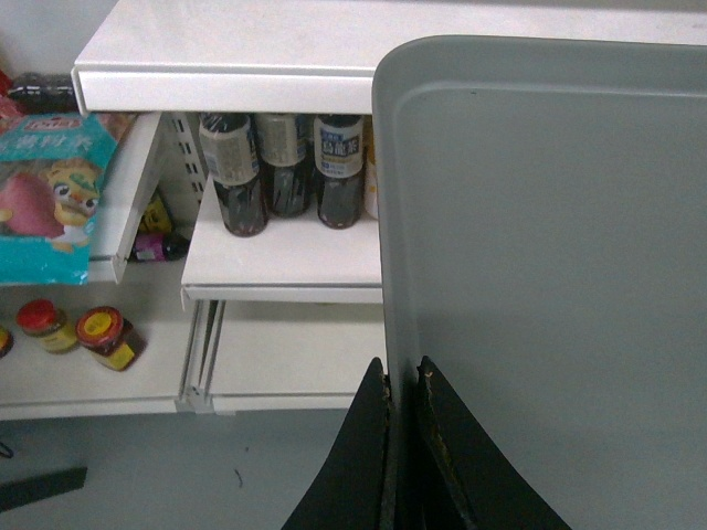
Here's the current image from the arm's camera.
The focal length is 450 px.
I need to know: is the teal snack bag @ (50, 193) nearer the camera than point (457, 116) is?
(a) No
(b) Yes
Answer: (a)
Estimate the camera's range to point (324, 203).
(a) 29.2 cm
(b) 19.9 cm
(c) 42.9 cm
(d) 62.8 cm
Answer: (d)
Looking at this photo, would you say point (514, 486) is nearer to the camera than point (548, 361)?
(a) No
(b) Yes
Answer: (b)
